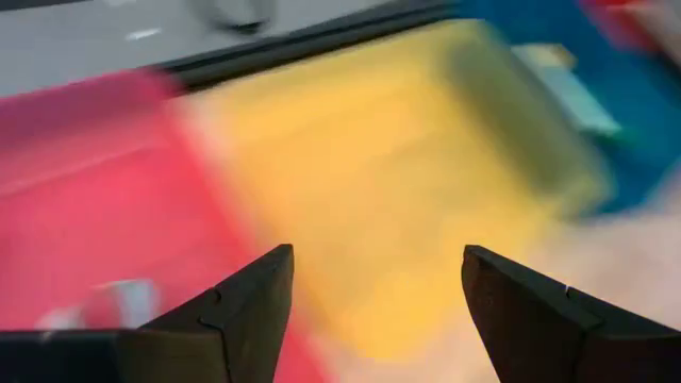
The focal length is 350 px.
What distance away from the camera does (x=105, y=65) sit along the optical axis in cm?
26.2

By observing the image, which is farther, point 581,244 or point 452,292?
point 581,244

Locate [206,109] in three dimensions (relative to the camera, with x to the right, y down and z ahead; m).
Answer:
(-0.105, -0.066, 0.264)

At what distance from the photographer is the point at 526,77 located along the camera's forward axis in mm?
302

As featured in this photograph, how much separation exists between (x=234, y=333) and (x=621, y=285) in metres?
0.385

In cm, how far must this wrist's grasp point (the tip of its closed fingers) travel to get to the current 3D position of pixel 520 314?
4.6

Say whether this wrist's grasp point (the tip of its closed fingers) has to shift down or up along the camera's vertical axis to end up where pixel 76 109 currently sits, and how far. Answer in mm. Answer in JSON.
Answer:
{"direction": "up", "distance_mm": 67}

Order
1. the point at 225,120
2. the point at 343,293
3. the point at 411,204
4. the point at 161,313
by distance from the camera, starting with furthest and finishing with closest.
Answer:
the point at 411,204 → the point at 225,120 → the point at 343,293 → the point at 161,313

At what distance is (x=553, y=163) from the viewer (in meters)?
0.312

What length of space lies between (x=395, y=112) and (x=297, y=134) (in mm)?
98

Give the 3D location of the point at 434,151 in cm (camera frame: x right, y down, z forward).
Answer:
(8.3, -4.0, 31.5)

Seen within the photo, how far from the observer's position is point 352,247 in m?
0.257

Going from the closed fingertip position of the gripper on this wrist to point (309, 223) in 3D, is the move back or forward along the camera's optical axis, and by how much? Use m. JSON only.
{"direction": "forward", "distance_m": 0.144}

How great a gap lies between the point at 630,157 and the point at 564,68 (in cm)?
13.0

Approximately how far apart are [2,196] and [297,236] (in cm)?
17.4

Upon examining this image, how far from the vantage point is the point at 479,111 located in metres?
0.349

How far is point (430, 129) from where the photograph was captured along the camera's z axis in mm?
323

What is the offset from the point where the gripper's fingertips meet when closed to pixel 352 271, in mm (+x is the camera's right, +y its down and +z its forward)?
(-3, 36, 140)

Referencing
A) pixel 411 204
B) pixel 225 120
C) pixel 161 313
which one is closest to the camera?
pixel 161 313

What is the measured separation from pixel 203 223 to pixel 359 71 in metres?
0.195

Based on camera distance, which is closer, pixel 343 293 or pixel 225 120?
pixel 343 293

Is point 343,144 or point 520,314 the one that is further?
point 343,144

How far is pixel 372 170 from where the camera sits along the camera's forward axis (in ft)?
0.945

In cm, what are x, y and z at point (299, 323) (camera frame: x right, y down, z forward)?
(-2.9, 8.5, 22.6)

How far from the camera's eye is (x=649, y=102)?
385 millimetres

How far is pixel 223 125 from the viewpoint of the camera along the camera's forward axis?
0.858ft

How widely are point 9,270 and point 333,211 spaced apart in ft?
0.641
